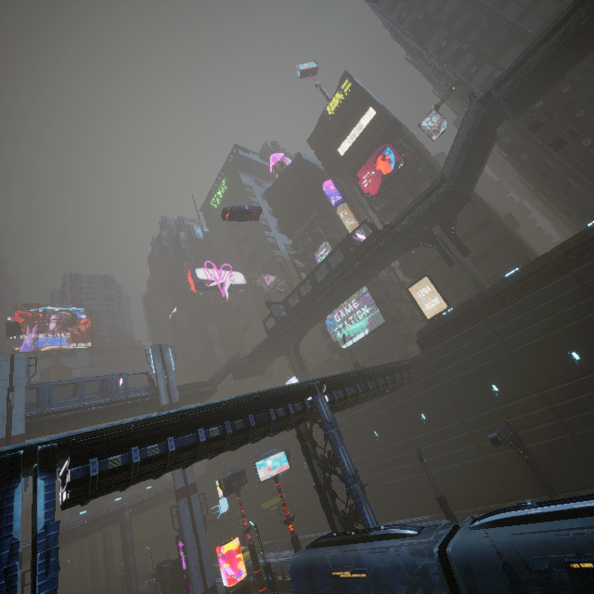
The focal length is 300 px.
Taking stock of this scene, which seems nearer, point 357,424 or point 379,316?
point 357,424

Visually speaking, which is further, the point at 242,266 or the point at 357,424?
the point at 242,266

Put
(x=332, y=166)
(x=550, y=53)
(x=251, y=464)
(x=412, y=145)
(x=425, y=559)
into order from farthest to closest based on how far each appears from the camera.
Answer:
(x=332, y=166)
(x=251, y=464)
(x=412, y=145)
(x=550, y=53)
(x=425, y=559)

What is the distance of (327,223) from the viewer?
2084 inches

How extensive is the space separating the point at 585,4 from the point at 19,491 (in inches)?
1580

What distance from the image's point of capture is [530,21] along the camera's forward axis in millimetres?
30141

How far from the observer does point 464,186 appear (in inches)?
1100

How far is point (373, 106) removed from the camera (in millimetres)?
44188

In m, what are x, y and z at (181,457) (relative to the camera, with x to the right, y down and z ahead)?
(-4.91, 6.80, 12.62)

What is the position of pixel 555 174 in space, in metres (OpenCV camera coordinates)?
(25.66, -12.21, 29.48)

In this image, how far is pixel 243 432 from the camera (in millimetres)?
14836

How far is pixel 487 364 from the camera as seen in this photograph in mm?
23141

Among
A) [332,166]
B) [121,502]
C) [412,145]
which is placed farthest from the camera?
[121,502]

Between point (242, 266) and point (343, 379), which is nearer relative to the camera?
point (343, 379)

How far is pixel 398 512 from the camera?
28.2 metres

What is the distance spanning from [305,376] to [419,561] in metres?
25.6

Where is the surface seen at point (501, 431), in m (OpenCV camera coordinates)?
(14.01, 9.18, 20.33)

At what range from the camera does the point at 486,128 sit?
2625cm

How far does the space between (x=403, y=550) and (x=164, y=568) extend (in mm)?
36471

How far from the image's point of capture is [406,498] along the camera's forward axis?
27625 mm

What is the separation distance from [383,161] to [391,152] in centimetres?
141

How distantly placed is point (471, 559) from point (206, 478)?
188 ft

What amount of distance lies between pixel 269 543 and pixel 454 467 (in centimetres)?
2982
